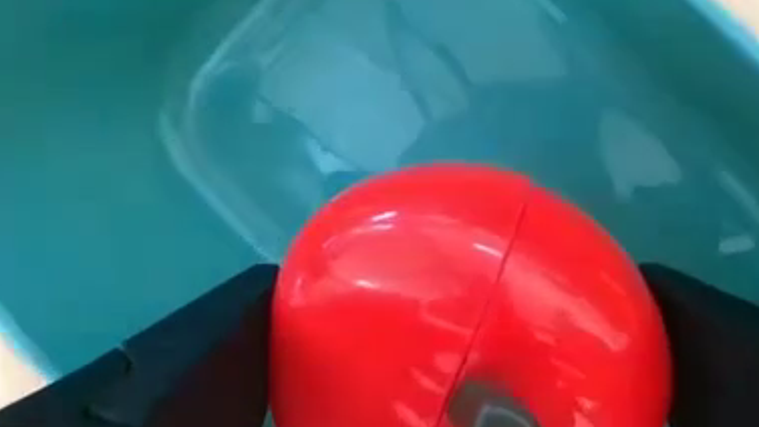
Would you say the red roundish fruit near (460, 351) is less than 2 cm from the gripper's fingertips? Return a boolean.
false

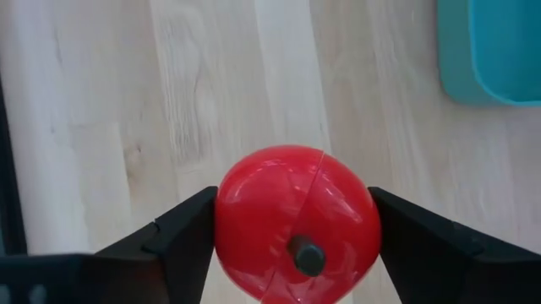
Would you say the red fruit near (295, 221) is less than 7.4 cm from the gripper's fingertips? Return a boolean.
true

